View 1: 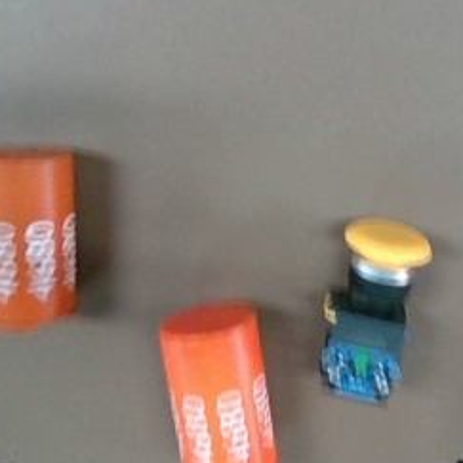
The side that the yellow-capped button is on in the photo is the right.
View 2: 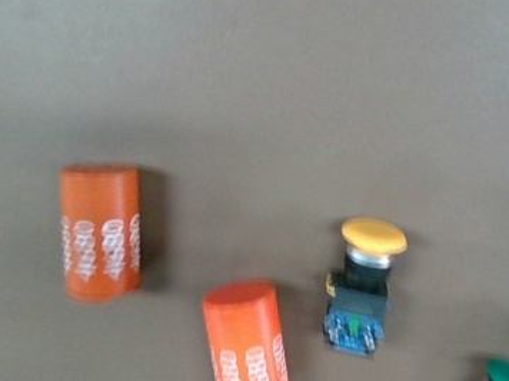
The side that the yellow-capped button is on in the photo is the right.
